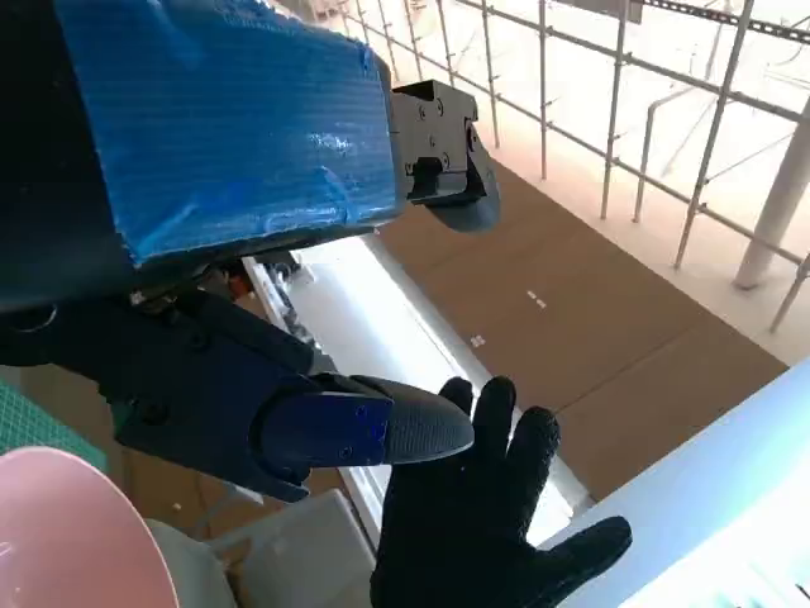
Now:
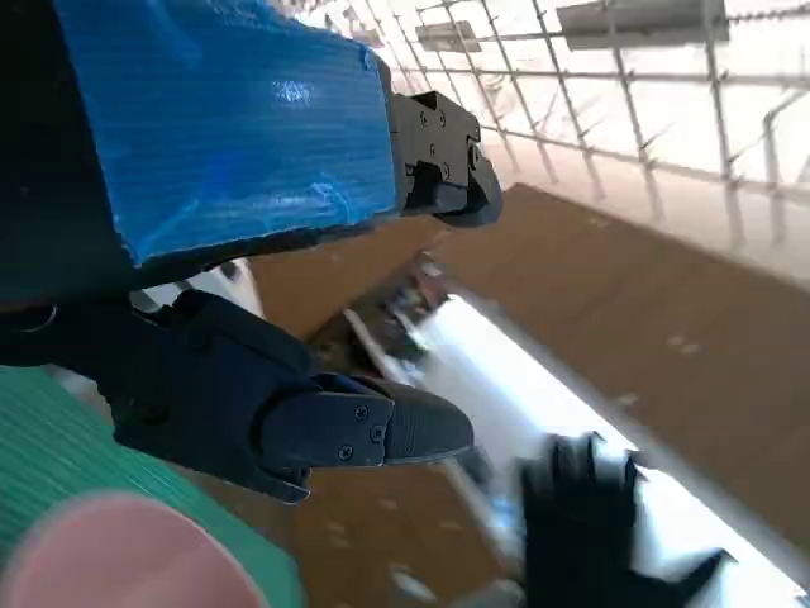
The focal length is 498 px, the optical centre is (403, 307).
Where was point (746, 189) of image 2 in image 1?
[619, 169]
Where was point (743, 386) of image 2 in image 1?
[576, 344]
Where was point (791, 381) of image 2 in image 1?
[613, 345]
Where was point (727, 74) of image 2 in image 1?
[629, 55]
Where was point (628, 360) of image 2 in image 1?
[487, 306]
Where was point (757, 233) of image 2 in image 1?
[620, 211]
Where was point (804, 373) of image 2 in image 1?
[624, 339]
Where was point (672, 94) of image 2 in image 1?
[581, 60]
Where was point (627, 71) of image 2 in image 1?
[546, 25]
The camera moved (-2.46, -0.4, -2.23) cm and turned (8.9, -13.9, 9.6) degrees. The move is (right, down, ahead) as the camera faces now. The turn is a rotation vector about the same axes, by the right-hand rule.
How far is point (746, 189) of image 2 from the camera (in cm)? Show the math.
In image 1: (619, 169)
Lens distortion: small
Corrected for the turn = (619, 169) rotated by (-8.9, 13.9, -9.6) degrees = (746, 188)
Shift in y = 188 - 189 = -1 px, too small to triangulate
Estimated depth: about 265.0 cm
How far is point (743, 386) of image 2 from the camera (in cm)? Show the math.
In image 1: (576, 344)
Lens distortion: small
Corrected for the turn = (576, 344) rotated by (-8.9, 13.9, -9.6) degrees = (744, 388)
Shift in y = 388 - 386 = 2 px, too small to triangulate
Estimated depth: about 173.5 cm
